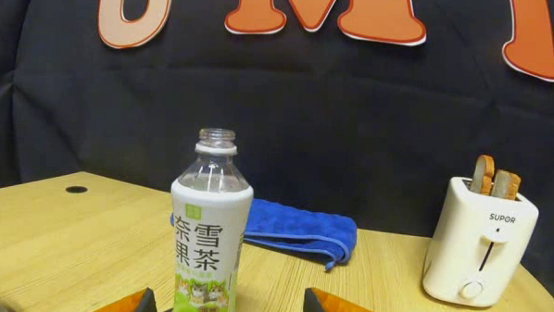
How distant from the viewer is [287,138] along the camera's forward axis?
0.450 metres

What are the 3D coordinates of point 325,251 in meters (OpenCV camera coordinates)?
(0.064, 0.133, 0.346)

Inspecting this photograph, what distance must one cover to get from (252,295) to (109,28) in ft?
2.085

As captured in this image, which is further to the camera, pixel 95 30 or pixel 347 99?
pixel 95 30

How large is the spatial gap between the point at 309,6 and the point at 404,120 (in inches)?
8.97

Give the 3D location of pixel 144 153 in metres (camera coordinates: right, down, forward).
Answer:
(-0.265, -0.008, 0.552)

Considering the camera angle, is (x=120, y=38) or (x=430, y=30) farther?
(x=120, y=38)

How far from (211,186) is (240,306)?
168mm

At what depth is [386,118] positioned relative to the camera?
0.395 meters

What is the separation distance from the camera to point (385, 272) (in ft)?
1.092

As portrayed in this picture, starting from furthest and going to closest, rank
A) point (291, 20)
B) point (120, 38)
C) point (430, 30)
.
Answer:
point (120, 38) > point (291, 20) > point (430, 30)

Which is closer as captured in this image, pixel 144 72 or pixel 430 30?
pixel 430 30

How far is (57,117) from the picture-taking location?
1.937 feet

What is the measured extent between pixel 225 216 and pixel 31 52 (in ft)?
2.599

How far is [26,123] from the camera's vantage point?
57.8cm

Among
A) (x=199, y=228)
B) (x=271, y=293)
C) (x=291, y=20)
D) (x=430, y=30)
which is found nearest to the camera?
(x=199, y=228)

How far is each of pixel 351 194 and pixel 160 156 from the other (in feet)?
1.189

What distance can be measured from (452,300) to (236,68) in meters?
0.470

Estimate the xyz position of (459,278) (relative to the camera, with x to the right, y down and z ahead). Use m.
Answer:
(0.203, 0.140, 0.244)

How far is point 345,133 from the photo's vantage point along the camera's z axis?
420 mm

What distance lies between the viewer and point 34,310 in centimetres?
16.2

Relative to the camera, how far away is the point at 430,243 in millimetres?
377

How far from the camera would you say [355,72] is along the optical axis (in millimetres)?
392
